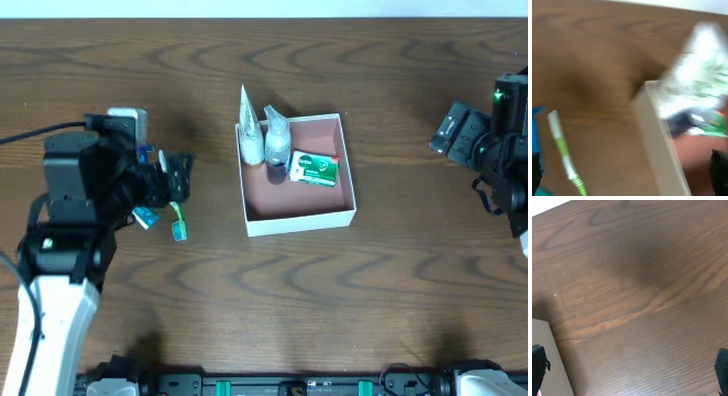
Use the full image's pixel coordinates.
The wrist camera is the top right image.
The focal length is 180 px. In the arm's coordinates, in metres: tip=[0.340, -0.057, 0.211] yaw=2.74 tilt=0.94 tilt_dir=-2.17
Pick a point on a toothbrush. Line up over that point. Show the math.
Toothbrush: pixel (564, 160)
Going straight down, the gripper lands at: (584, 177)
Error right in the image ~ -0.034 m
Error up in the image ~ 0.025 m
Image right, in the arm's axes = (cos(yaw), sin(yaw)) = (cos(2.74), sin(2.74)) = (-0.920, 0.391)
Image up, in the arm's axes = (-sin(yaw), cos(yaw)) = (-0.391, -0.920)
Move = error right * image right + error up * image up = -0.034 * (-0.920, 0.391) + 0.025 * (-0.391, -0.920) = (0.022, -0.036) m
New position = tip + move = (0.340, -0.057) + (0.022, -0.036) = (0.362, -0.093) m
Distance to move = sqrt(0.022**2 + (-0.036)**2) = 0.042 m
Lined up to begin with (within 0.02 m)? 0.042 >= 0.02, so no
